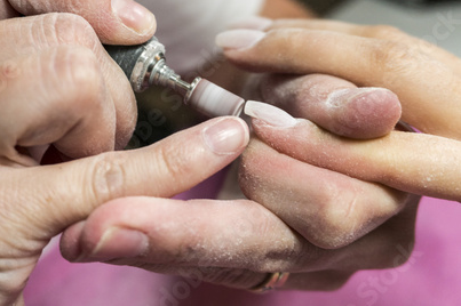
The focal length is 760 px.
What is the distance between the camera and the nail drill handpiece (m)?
0.240
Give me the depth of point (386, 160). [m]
0.233
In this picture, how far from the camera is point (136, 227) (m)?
0.207
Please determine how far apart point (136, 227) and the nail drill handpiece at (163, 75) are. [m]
0.055
